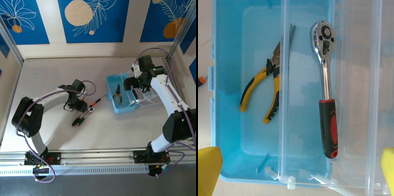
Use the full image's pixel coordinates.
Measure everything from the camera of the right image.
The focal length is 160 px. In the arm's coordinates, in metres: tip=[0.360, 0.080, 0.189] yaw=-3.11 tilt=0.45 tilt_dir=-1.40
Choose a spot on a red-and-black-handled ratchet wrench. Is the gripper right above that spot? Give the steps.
Red-and-black-handled ratchet wrench: pixel (327, 90)
Spot straight below the gripper: (307, 116)
Error right in the image: about 0.023 m
Error up in the image: about 0.040 m
Image right, in the arm's axes = (cos(yaw), sin(yaw)) = (cos(-3.11), sin(-3.11)) = (-1.000, -0.032)
Image up, in the arm's axes = (-sin(yaw), cos(yaw)) = (0.032, -1.000)
Move = error right * image right + error up * image up = 0.023 * (-1.000, -0.032) + 0.040 * (0.032, -1.000) = (-0.022, -0.041) m
New position = tip + move = (0.360, 0.080) + (-0.022, -0.041) = (0.338, 0.039) m
Distance to move = sqrt((-0.022)^2 + (-0.041)^2) = 0.047 m
Lined up (within 0.02 m)? 0.047 >= 0.02, so no
